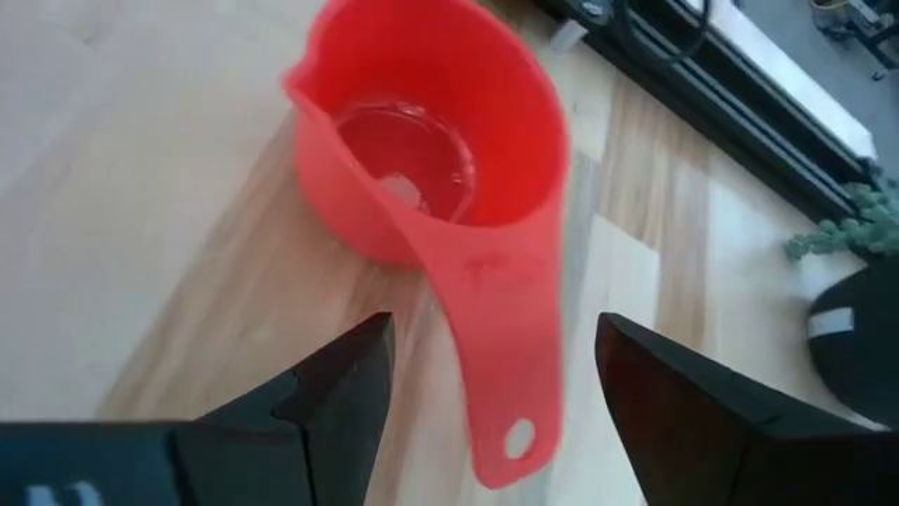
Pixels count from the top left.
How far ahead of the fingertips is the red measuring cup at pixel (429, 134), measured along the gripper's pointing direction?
roughly 7.2 centimeters
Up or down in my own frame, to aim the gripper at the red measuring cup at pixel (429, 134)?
up
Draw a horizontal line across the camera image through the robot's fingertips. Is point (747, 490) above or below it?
below
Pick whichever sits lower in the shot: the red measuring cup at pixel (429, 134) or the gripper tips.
the gripper tips
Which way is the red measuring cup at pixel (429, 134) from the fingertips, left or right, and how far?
left 1.9 centimeters
